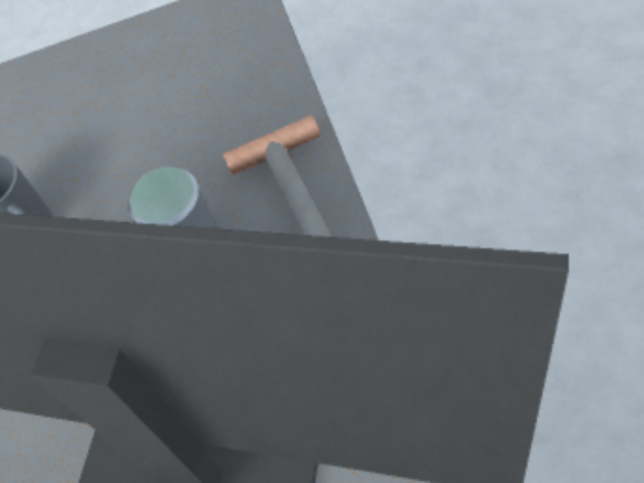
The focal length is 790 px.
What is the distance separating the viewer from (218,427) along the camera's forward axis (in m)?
0.609

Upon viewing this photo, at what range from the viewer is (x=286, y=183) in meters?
0.860

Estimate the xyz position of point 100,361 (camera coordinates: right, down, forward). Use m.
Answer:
(-0.140, 0.076, 0.489)

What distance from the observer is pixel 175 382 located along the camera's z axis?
534 millimetres

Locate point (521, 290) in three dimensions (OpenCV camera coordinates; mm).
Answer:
(80, 20, 342)

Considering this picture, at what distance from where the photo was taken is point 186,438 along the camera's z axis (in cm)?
62.3

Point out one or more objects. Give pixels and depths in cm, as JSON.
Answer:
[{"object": "monitor", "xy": [168, 348], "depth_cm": 48.0}]

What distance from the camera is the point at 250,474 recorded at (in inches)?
28.18

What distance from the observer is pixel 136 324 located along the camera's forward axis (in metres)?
0.455

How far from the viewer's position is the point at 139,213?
29.90 inches

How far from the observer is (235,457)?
725mm
